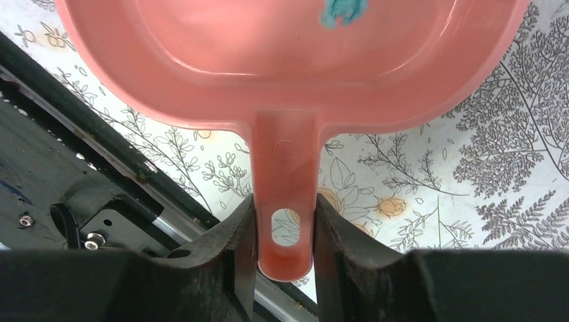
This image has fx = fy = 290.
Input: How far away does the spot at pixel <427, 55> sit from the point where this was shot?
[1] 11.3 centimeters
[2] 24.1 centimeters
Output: 1
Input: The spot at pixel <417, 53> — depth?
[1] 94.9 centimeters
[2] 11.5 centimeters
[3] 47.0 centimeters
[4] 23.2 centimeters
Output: 2
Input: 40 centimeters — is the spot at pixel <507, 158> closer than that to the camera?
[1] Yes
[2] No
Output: 1
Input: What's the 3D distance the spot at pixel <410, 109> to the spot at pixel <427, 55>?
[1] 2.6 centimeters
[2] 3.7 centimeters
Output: 1
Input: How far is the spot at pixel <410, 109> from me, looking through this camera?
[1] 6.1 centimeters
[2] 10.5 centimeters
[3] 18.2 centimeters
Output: 2
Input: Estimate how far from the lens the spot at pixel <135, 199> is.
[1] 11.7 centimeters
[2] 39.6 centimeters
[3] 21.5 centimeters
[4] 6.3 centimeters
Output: 3
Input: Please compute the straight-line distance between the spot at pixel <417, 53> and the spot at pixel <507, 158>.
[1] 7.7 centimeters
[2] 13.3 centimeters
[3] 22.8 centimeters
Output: 2
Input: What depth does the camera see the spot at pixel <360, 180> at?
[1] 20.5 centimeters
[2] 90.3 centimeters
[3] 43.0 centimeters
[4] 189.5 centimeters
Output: 1
